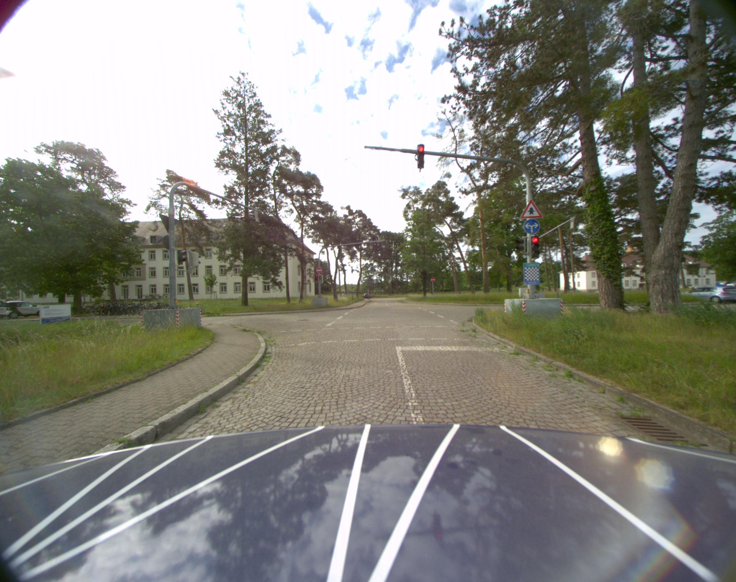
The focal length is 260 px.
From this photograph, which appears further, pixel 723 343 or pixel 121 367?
pixel 723 343

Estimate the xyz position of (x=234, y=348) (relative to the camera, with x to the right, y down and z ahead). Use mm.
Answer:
(-4279, 1830, 8383)

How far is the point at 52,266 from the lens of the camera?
66.5 ft

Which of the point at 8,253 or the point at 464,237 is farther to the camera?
the point at 464,237

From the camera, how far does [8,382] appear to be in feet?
13.1

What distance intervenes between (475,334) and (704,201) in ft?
42.7

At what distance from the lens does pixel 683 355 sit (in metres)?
5.37

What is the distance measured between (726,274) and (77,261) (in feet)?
422

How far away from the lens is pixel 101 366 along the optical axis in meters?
5.01

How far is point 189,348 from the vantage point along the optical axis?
7.62m

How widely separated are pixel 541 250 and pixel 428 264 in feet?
133

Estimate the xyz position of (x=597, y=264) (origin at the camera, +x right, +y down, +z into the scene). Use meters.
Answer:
(9.12, -1.03, 10.45)

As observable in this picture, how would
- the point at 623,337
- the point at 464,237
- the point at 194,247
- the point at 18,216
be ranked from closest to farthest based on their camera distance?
the point at 623,337 < the point at 18,216 < the point at 464,237 < the point at 194,247

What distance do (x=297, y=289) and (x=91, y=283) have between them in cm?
3163

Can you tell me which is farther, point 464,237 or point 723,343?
point 464,237

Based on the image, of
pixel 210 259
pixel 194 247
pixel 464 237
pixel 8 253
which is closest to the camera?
pixel 8 253

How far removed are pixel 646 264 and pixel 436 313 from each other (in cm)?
1073

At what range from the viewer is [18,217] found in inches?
854

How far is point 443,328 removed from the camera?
11644 mm

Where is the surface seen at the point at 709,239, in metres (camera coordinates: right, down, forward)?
(93.06, -13.94, 71.67)

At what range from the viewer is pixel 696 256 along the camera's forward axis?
61.2 m

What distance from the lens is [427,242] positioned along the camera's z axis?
1476 inches

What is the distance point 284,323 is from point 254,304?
16.3 metres
